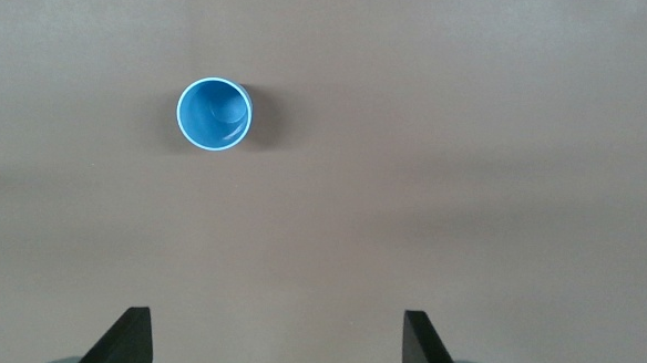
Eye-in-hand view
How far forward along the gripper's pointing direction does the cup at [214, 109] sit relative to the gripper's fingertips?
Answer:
0.398m
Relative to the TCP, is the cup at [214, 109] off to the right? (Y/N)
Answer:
N
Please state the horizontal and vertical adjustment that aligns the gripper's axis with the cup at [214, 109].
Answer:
0.107m to the left; 0.084m up
